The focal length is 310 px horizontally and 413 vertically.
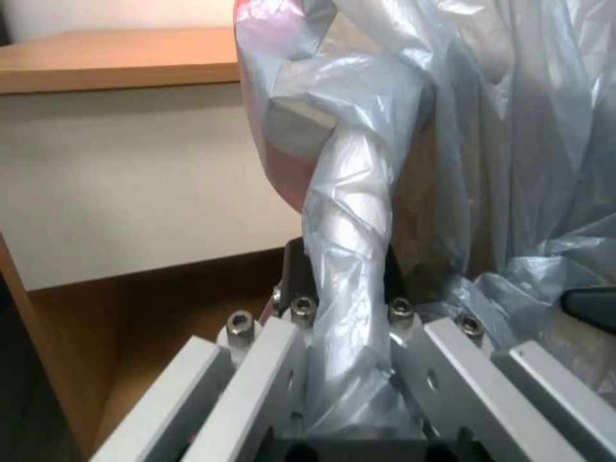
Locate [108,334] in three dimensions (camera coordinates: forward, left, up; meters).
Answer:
(0.512, 0.331, -0.131)

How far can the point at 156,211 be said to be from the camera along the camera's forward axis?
1.011 feet

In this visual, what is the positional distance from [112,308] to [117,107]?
369 millimetres

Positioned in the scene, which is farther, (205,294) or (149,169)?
(205,294)

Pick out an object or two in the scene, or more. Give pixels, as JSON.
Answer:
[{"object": "garbage bag", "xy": [349, 244]}]

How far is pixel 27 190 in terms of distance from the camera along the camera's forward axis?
0.274m

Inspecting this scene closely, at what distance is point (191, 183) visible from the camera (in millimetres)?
307

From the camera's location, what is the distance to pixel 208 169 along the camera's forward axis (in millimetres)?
307

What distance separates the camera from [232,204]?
32.8cm

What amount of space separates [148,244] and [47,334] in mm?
150

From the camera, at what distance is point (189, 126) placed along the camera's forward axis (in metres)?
0.287

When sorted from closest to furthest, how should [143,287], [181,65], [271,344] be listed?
1. [271,344]
2. [181,65]
3. [143,287]

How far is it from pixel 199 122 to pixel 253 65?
18.3 centimetres

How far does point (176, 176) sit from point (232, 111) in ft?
0.237

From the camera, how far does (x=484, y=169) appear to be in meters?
0.148

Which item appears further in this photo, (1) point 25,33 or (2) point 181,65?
(1) point 25,33

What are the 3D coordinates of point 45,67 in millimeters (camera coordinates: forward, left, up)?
(232, 197, 91)

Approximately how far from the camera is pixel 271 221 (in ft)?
1.146
